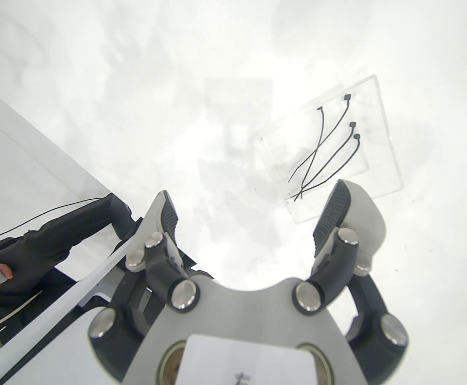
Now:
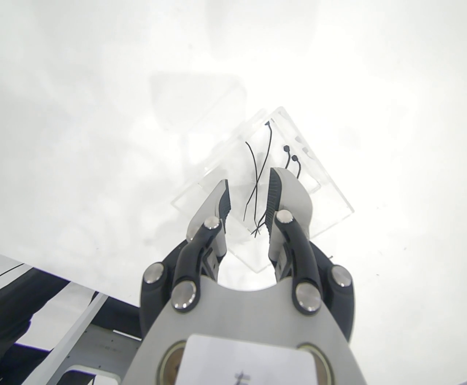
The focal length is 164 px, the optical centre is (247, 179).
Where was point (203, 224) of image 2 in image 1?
moved
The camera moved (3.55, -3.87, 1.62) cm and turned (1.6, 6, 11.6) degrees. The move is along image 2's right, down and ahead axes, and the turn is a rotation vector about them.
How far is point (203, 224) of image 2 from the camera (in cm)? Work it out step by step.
In image 1: it moved, so can't triangulate
Depth by eye ≈ 8.9 cm
